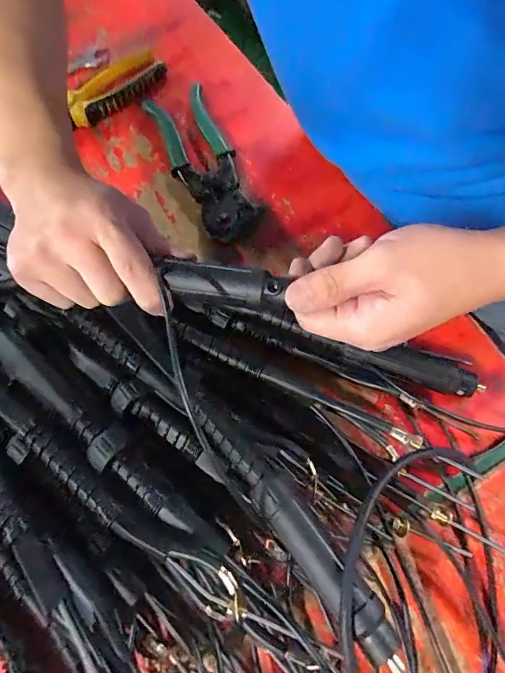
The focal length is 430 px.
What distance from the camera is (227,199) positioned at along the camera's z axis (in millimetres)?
443

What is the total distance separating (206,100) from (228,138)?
0.209 ft

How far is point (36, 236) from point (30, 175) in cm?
6.0

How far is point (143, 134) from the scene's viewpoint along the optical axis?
50.6 cm

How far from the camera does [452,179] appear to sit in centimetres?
38.2

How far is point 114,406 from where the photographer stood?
1.018 feet

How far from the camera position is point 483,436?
1.170 ft

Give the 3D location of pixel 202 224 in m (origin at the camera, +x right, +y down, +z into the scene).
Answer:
(-0.051, -0.114, 0.436)

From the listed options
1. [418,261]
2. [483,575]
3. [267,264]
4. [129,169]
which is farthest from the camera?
[129,169]

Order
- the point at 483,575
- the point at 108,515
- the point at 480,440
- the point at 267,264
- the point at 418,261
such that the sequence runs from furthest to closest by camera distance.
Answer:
the point at 267,264 > the point at 480,440 > the point at 483,575 > the point at 108,515 > the point at 418,261

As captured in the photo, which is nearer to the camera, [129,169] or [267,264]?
[267,264]

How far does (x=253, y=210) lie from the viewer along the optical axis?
0.45 m

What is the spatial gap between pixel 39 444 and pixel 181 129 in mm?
383

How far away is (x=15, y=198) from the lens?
1.032ft

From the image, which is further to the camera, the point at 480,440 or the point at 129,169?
the point at 129,169

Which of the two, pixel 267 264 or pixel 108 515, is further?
pixel 267 264

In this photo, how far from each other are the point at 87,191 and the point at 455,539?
36.9 cm

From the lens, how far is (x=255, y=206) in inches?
17.72

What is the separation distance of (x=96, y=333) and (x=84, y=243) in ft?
0.28

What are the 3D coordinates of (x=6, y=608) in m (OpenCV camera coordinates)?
(-0.182, 0.201, 0.318)

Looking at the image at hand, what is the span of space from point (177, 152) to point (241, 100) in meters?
0.11

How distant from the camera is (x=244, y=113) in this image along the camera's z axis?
510 millimetres

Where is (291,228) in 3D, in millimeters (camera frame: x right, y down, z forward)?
(41, -113, 451)
